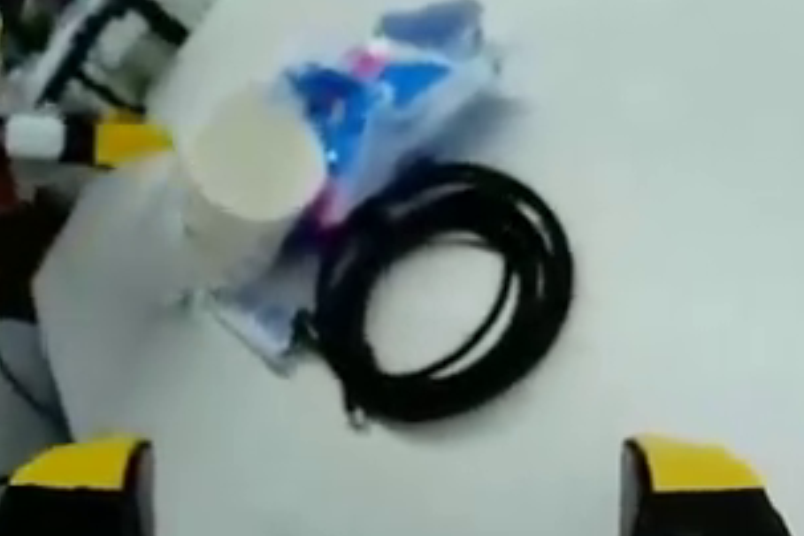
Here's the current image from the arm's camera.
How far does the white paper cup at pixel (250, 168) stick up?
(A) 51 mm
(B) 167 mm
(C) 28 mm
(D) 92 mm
D

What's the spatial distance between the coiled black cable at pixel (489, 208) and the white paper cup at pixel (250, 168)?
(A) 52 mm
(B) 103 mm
B

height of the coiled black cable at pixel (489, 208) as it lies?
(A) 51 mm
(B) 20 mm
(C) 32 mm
B

